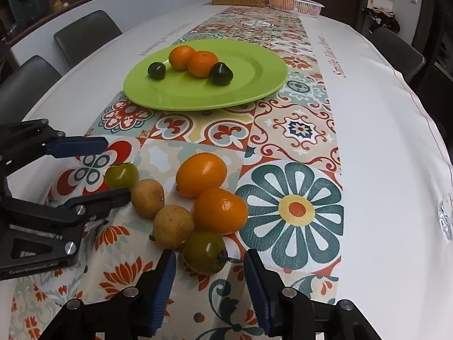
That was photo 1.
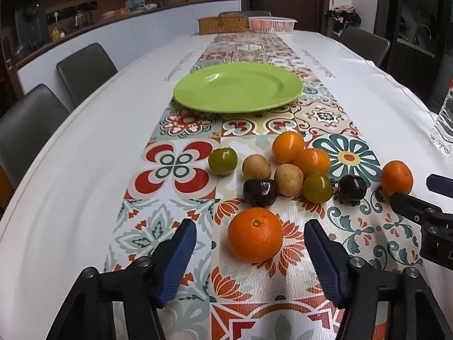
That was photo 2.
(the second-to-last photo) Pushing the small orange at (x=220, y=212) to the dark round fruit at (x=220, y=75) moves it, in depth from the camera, farther
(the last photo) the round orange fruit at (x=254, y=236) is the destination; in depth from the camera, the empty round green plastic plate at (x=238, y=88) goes closer
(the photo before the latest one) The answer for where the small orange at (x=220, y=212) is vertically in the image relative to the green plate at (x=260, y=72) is down.
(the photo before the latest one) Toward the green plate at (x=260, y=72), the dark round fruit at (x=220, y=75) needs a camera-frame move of 0.054 meters right, 0.023 meters up and 0.019 meters forward.
